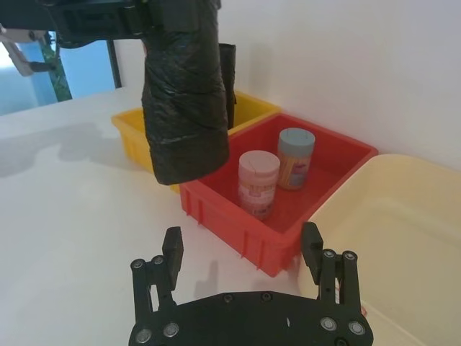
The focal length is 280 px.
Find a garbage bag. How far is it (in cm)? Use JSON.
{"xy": [183, 93], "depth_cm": 17.3}
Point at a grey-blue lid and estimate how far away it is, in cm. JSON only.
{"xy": [297, 142], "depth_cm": 37.7}
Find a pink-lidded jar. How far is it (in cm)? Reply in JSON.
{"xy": [258, 165], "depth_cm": 33.1}
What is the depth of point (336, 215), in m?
0.33
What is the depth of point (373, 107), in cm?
39.2
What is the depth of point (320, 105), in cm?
44.7
